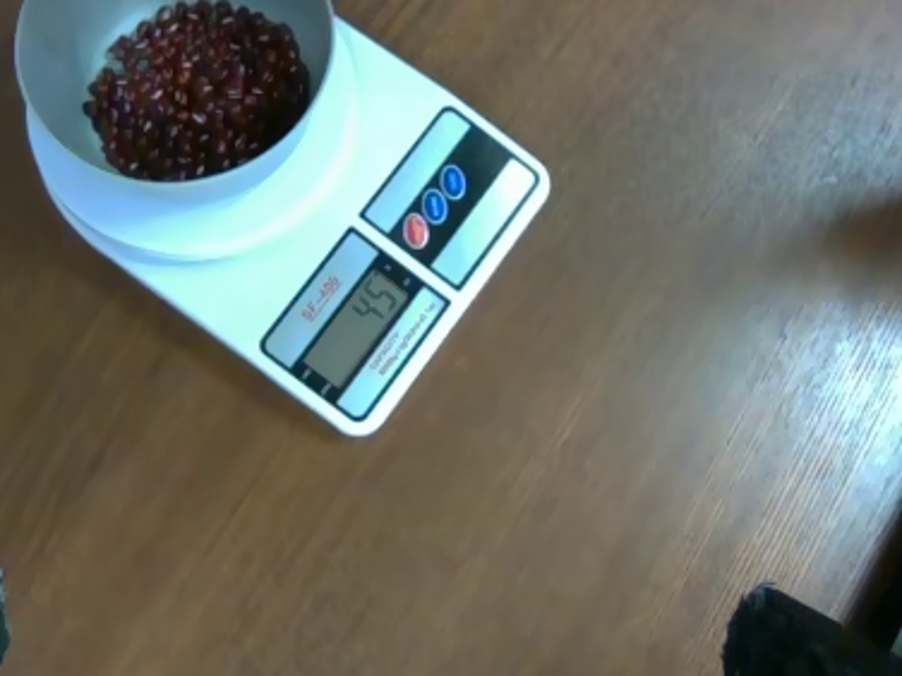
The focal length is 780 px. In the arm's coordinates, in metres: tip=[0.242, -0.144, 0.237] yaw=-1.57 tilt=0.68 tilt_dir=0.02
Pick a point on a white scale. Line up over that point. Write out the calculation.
White scale: pixel (325, 269)
Where the gripper would land: (379, 554)
Gap right in the image ≈ -0.026 m
Gap up in the image ≈ 0.121 m
Image right, in the arm's axes = (cos(yaw), sin(yaw)) = (cos(-1.57), sin(-1.57)) = (0.001, -1.000)
Image up, in the arm's axes = (-sin(yaw), cos(yaw)) = (1.000, 0.001)
Move = gap right · image right + gap up · image up = -0.026 · (0.001, -1.000) + 0.121 · (1.000, 0.001) = (0.121, 0.026) m
New position = tip + move = (0.242, -0.144) + (0.121, 0.026) = (0.363, -0.118) m
Distance to move = √(0.121² + 0.026²) = 0.124 m
Already lined up (within 0.02 m)? 0.124 ≥ 0.02, so no
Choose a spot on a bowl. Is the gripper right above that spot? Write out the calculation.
Bowl: pixel (85, 10)
Where the gripper would land: (379, 554)
Gap right in the image ≈ -0.125 m
Gap up in the image ≈ 0.218 m
Image right, in the arm's axes = (cos(yaw), sin(yaw)) = (cos(-1.57), sin(-1.57)) = (0.001, -1.000)
Image up, in the arm's axes = (-sin(yaw), cos(yaw)) = (1.000, 0.001)
Move = gap right · image right + gap up · image up = -0.125 · (0.001, -1.000) + 0.218 · (1.000, 0.001) = (0.218, 0.125) m
New position = tip + move = (0.242, -0.144) + (0.218, 0.125) = (0.460, -0.019) m
Distance to move = √(0.218² + 0.125²) = 0.251 m
Lined up (within 0.02 m)? 0.251 ≥ 0.02, so no
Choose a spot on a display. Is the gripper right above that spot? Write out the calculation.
Display: pixel (380, 298)
Where the gripper would land: (379, 554)
Gap right in the image ≈ -0.001 m
Gap up in the image ≈ 0.110 m
Image right, in the arm's axes = (cos(yaw), sin(yaw)) = (cos(-1.57), sin(-1.57)) = (0.001, -1.000)
Image up, in the arm's axes = (-sin(yaw), cos(yaw)) = (1.000, 0.001)
Move = gap right · image right + gap up · image up = -0.001 · (0.001, -1.000) + 0.110 · (1.000, 0.001) = (0.110, 0.001) m
New position = tip + move = (0.242, -0.144) + (0.110, 0.001) = (0.352, -0.143) m
Distance to move = √(0.110² + 0.001²) = 0.110 m
Lined up (within 0.02 m)? 0.110 ≥ 0.02, so no
